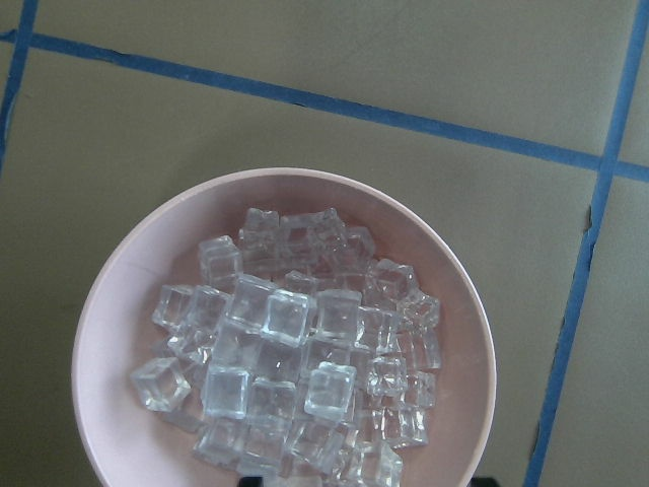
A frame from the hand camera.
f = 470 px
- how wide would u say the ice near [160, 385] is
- 2.7 centimeters
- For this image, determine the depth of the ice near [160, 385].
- 25.9 centimeters
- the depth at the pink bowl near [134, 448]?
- 25.3 centimeters
